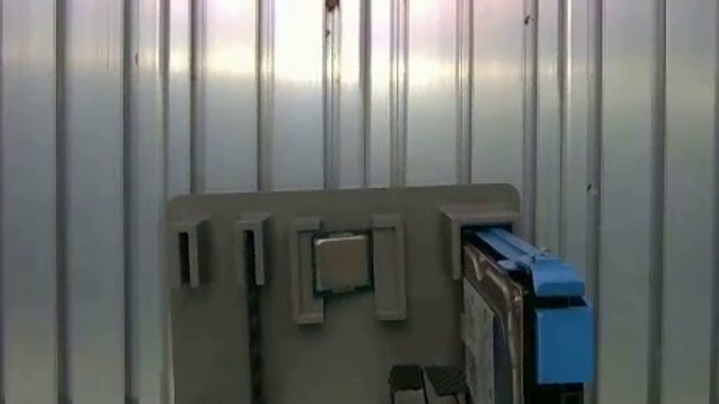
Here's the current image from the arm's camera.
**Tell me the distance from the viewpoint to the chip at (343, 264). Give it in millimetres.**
353 mm

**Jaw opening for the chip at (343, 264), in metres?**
0.032 m

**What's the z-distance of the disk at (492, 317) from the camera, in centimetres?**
26.0 cm

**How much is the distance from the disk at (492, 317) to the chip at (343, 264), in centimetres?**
11.6 cm

